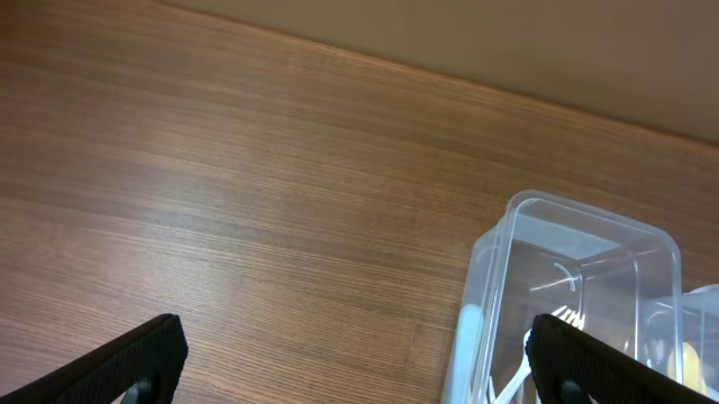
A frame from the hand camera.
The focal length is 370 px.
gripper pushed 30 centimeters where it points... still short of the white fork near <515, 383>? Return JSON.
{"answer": false}
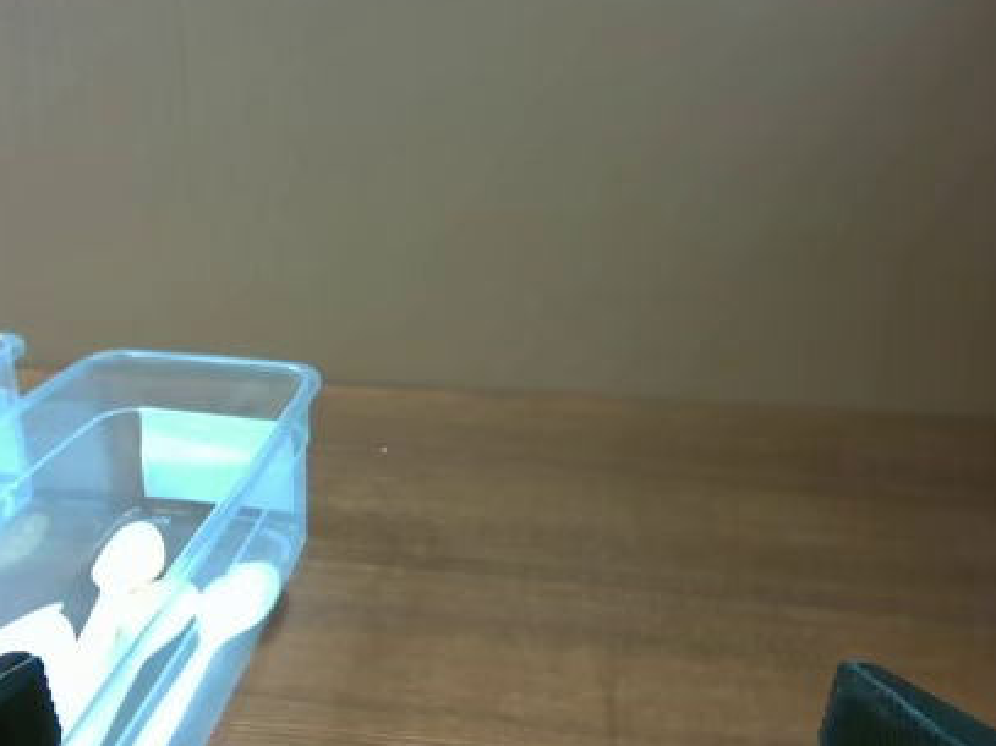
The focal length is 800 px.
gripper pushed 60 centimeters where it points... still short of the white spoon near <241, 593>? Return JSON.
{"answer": false}
